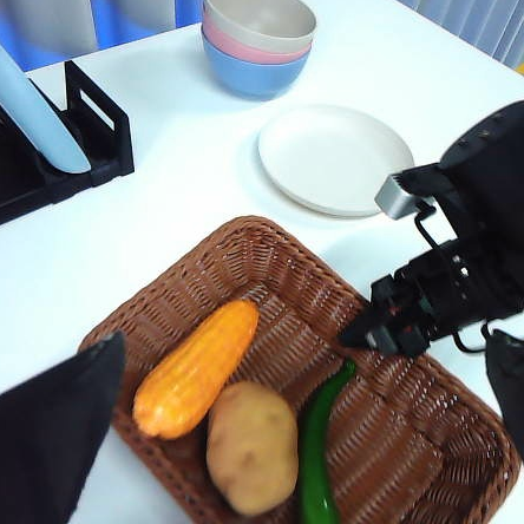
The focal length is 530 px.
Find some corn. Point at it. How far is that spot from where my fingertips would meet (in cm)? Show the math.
Where the fingertips would meet: at (306, 349), depth ≈ 13.3 cm
Corn: at (195, 365), depth ≈ 41.0 cm
Forward = object depth - fingertip depth = 41.0 - 13.3 = 27.7 cm
Right of the fingertips ≈ -8.5 cm
Down from the fingertips ≈ 6.8 cm
Straight-line distance = sqrt(forward^2 + right^2 + down^2) = sqrt(27.7^2 + (-8.5)^2 + 6.8^2) = 29.8 cm
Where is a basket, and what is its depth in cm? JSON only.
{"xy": [217, 254], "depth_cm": 47.4}
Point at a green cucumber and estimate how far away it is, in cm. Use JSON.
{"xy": [316, 443], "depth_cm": 41.4}
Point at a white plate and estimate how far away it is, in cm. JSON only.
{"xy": [333, 159], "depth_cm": 69.0}
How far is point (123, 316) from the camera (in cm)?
42.1
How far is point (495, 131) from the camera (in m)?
0.30
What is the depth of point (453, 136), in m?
0.78
